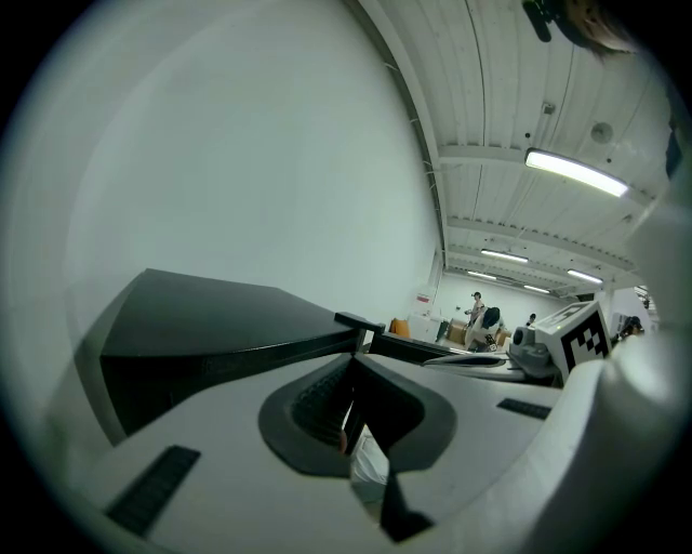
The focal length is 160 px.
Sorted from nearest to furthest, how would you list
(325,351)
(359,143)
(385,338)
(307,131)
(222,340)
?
(222,340) < (325,351) < (385,338) < (307,131) < (359,143)

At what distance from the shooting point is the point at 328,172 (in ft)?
1.97

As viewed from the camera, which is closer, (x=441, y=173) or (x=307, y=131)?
(x=307, y=131)

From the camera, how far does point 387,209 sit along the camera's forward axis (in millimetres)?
1105

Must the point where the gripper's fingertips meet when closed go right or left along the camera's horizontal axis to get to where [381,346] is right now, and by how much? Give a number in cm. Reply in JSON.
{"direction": "right", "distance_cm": 5.1}

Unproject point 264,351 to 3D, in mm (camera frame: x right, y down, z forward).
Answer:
(-87, 79, 145)

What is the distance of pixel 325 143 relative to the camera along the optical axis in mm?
546

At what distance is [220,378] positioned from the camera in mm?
107

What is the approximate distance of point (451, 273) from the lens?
4.77 m

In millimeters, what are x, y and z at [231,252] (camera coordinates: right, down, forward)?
(-325, -57, 388)

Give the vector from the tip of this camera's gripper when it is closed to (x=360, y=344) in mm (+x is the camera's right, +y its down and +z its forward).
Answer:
(13, 94, 211)

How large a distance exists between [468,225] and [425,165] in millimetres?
2026

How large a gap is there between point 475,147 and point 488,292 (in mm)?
4649

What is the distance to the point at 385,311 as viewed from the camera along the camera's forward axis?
1481mm

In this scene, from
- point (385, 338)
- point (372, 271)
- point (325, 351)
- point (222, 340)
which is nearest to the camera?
point (222, 340)

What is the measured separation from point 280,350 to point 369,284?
0.96 metres

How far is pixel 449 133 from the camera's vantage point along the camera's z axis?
4.243 ft

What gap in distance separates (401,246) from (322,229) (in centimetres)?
104.2

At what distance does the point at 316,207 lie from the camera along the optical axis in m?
0.59

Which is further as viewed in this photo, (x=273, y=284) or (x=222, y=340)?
(x=273, y=284)

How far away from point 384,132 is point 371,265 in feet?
2.97

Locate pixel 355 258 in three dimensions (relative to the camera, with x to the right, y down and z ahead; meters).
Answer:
(0.026, -0.086, 0.894)

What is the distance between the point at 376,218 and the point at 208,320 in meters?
1.00

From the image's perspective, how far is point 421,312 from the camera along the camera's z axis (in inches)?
89.34

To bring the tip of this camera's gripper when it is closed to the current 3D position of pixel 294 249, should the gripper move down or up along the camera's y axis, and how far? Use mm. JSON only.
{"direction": "up", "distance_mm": 140}

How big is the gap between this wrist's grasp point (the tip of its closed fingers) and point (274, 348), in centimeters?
10.3

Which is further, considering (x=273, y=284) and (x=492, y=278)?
(x=492, y=278)
